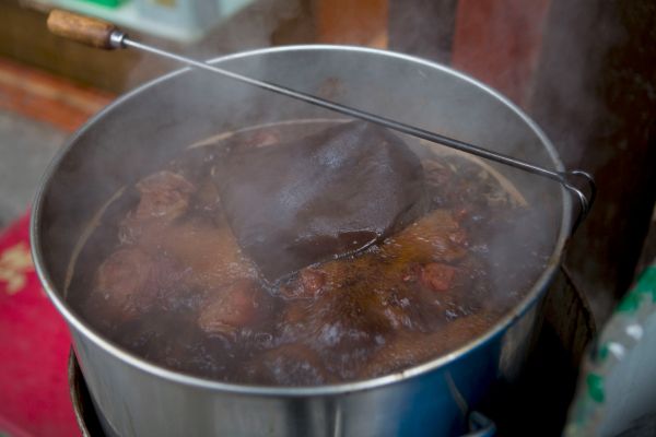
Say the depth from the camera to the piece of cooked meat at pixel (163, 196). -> About 87.3 cm.
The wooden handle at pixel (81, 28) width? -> About 2.2 cm.
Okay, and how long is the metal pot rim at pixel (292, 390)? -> About 35.0 cm.
